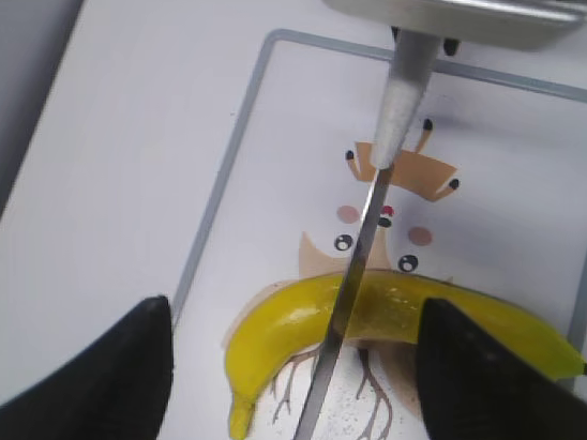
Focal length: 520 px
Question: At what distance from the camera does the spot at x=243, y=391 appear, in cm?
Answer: Estimated at 29.2 cm.

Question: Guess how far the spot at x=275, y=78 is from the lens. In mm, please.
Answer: Estimated at 335 mm.

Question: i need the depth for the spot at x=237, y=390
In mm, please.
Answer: It's 293 mm away.

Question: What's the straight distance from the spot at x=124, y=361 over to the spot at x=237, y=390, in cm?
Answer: My estimate is 21.4 cm.

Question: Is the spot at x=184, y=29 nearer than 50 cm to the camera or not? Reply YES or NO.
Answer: YES

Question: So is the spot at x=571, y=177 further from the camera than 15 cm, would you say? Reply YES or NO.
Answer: YES

